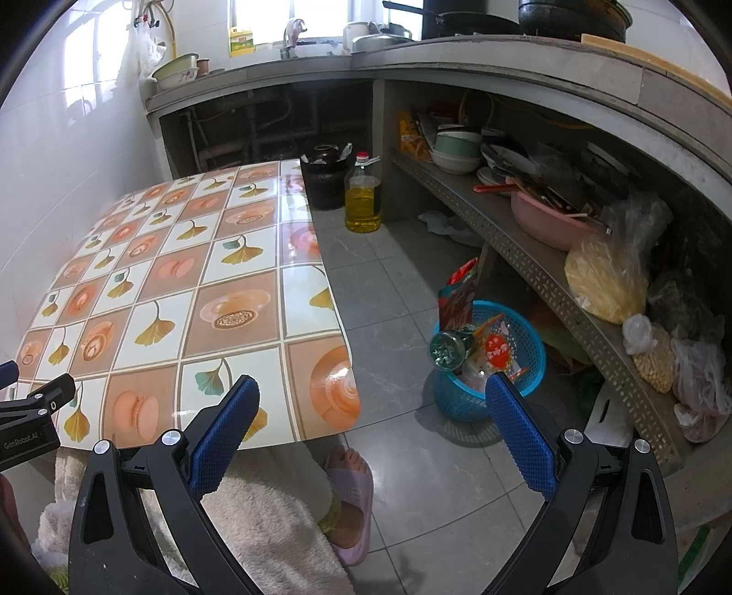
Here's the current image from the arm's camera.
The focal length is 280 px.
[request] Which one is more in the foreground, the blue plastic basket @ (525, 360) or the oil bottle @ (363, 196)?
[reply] The blue plastic basket
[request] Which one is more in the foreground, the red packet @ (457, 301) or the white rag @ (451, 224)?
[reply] The red packet
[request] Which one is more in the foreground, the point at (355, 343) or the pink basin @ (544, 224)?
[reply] The pink basin @ (544, 224)
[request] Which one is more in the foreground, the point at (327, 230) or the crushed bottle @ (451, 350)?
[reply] The crushed bottle @ (451, 350)
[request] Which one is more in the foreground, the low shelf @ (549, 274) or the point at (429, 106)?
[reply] The low shelf @ (549, 274)
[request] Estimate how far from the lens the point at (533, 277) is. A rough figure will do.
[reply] 518 millimeters
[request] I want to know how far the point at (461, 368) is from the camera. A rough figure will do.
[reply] 519 millimeters
